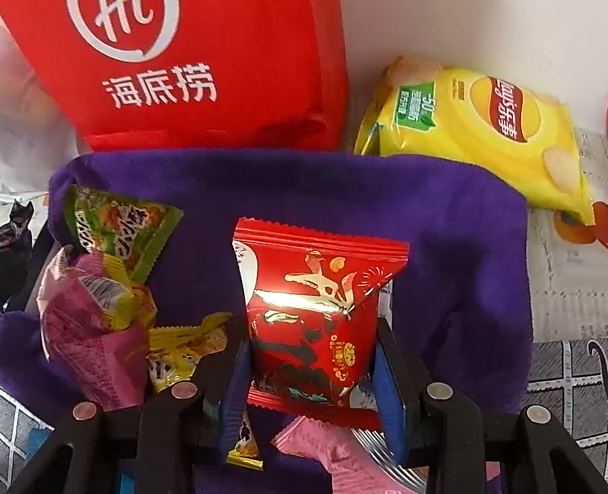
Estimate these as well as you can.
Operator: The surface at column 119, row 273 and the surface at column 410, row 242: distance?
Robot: roughly 164 millimeters
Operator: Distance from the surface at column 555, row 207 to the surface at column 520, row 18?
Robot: approx 155 millimeters
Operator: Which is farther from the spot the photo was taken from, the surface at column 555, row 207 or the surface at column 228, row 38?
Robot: That's the surface at column 555, row 207.
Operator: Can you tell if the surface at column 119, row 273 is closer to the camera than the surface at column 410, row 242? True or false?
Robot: true
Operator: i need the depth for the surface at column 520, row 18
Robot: Close to 182 millimeters.
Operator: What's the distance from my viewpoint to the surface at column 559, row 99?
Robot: I'd say 232 millimeters.
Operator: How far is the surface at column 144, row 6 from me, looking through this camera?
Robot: Its depth is about 136 millimeters.
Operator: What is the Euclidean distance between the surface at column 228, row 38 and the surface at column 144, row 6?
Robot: 54 millimeters or so.
